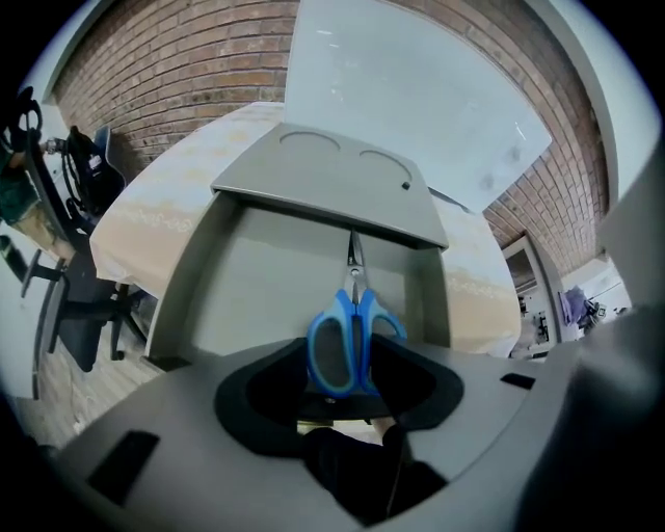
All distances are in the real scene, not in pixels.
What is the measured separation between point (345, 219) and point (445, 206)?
10.64 inches

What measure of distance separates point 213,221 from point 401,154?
0.951 feet

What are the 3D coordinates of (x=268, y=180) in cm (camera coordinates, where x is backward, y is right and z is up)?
(-12.7, -6.0, 7.6)

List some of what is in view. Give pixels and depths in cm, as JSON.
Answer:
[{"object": "grey box", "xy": [260, 281], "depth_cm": 13.0}]

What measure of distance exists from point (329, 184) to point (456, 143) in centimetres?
24.5

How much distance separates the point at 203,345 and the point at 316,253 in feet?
0.43

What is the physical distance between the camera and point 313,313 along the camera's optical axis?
13.0 centimetres

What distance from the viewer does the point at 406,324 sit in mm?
143

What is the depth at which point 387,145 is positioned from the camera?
0.22 m

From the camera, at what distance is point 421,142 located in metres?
0.20

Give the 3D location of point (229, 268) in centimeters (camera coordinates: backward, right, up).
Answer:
(-12.8, -9.6, -0.5)

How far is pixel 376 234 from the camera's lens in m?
0.18

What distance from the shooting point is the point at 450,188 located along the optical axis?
259 millimetres

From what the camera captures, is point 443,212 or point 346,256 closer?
point 346,256

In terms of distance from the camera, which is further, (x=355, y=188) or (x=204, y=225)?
(x=355, y=188)

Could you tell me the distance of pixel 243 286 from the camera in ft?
0.41

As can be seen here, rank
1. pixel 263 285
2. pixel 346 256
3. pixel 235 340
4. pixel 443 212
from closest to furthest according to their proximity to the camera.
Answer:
pixel 235 340 → pixel 263 285 → pixel 346 256 → pixel 443 212

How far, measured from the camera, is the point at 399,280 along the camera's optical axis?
163mm
